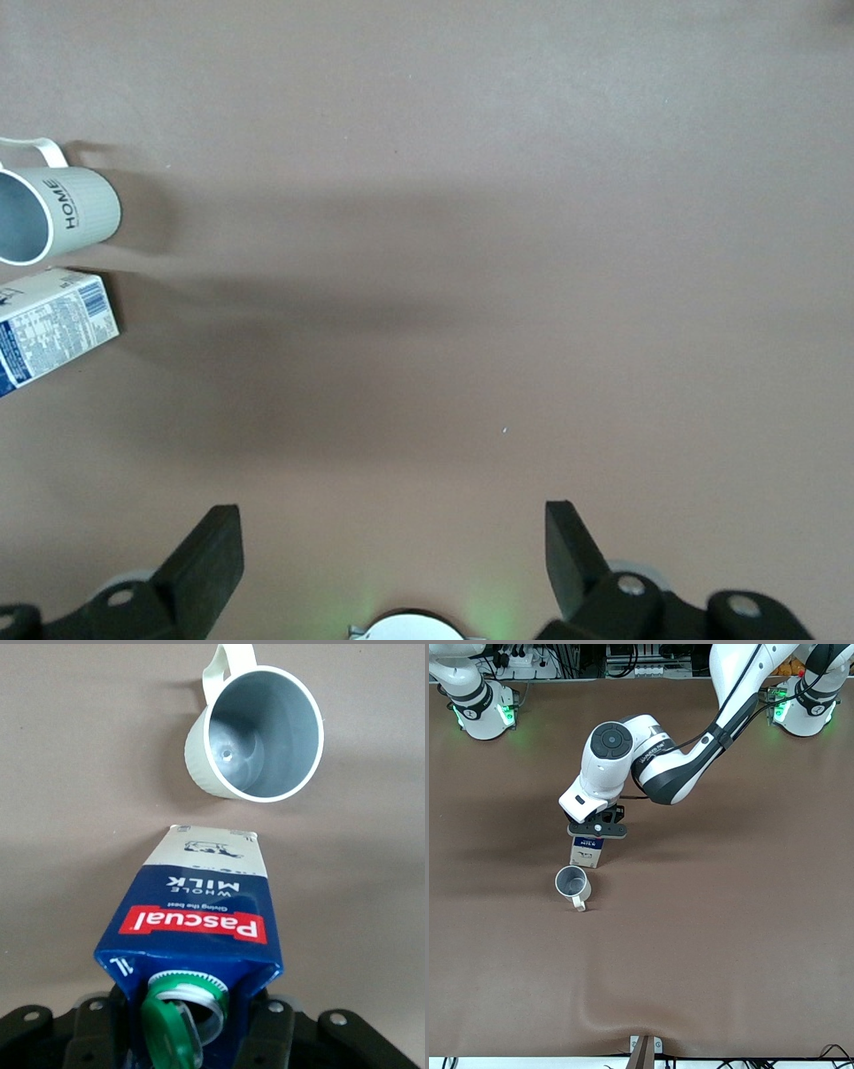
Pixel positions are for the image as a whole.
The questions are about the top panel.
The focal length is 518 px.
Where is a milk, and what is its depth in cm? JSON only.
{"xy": [47, 340], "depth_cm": 47.5}
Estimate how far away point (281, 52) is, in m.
0.463
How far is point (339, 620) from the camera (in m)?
0.692
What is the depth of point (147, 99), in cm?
48.8
